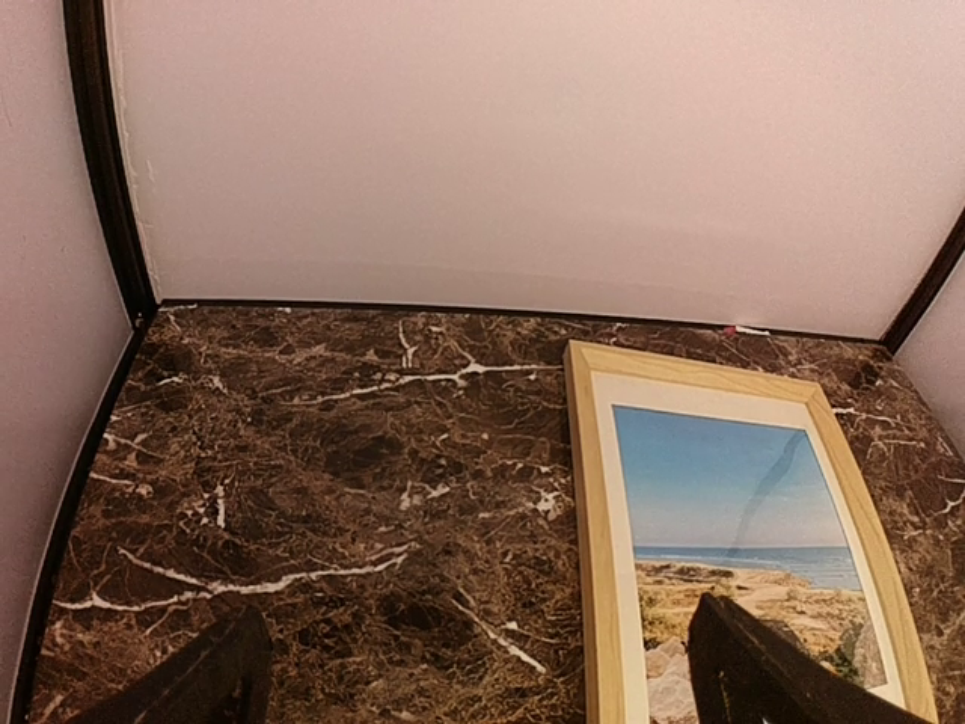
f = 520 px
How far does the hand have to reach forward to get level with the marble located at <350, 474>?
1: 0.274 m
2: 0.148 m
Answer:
1: 0.274 m
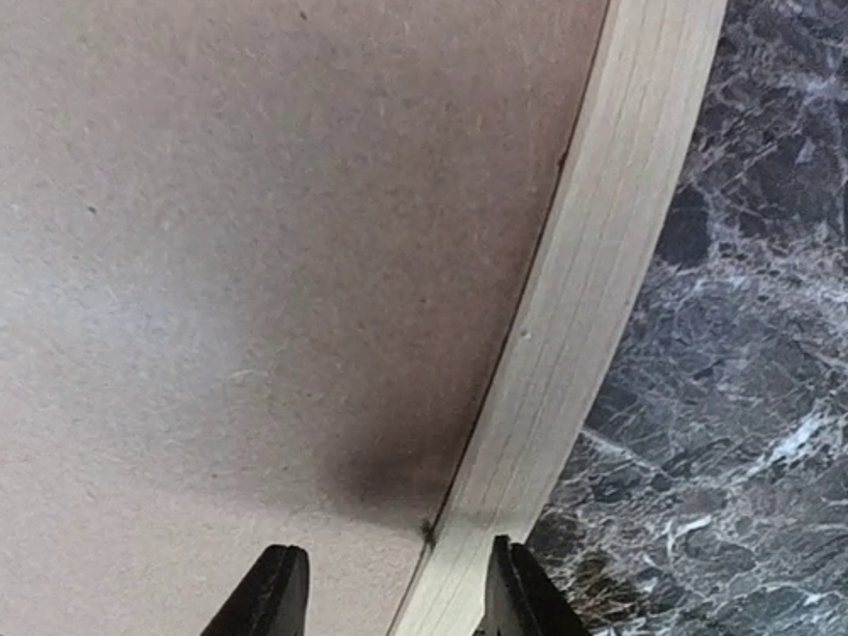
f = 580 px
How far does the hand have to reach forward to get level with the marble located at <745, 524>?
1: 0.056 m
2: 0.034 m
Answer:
2: 0.034 m
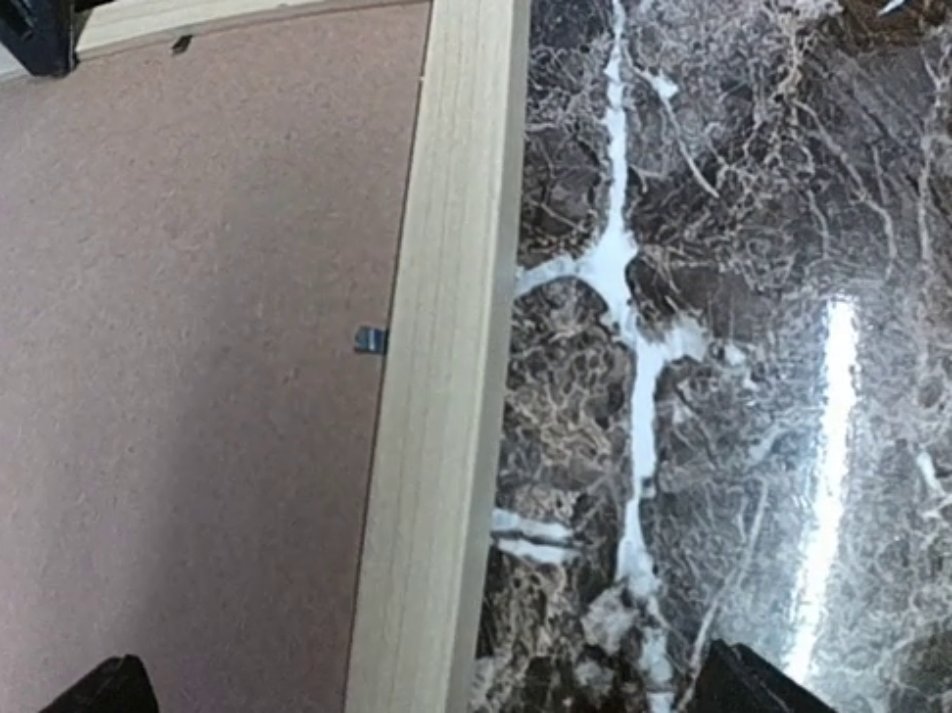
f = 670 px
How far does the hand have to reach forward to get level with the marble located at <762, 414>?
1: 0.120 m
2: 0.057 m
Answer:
2: 0.057 m
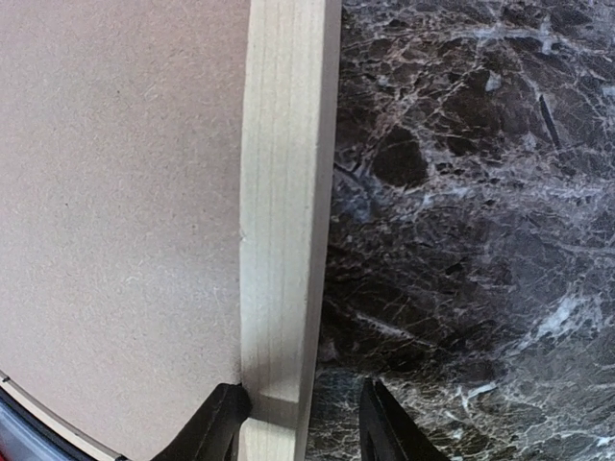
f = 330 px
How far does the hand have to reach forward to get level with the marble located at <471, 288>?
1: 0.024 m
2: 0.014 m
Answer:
2: 0.014 m
